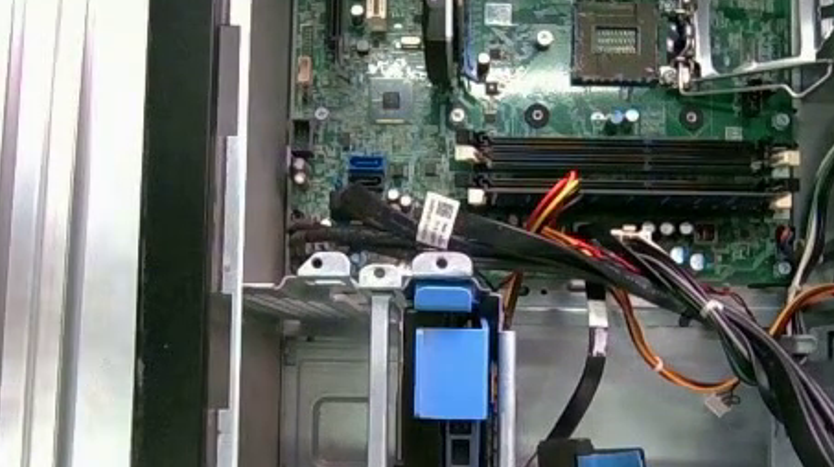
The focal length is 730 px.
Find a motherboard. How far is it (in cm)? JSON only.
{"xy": [488, 32], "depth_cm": 35.6}
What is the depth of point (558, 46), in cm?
35.5
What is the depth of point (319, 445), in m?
0.36
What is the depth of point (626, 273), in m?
0.29
